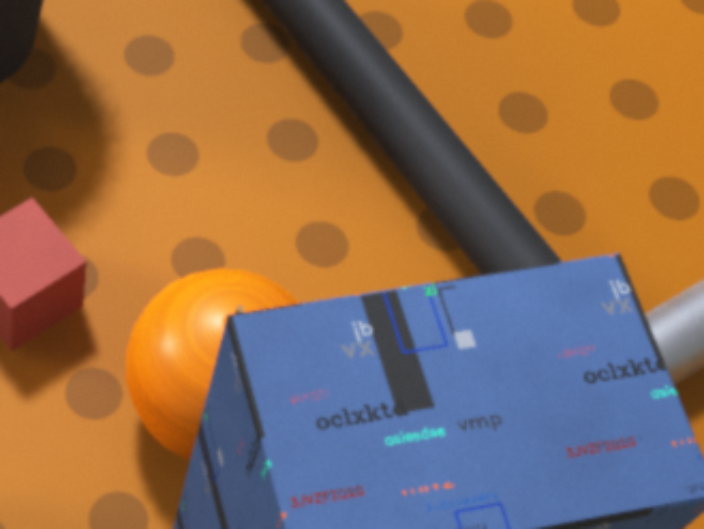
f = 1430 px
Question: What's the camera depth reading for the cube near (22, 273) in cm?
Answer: Estimated at 47.0 centimetres.

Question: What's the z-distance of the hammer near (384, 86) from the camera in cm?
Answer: I'd estimate 54.6 centimetres.

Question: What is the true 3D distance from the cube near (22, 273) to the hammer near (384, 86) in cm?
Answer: It's about 15.8 centimetres.

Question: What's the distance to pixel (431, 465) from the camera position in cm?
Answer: I'd say 30.6 centimetres.

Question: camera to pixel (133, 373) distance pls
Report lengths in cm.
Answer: Pixel (133, 373) sits about 45.2 centimetres away.

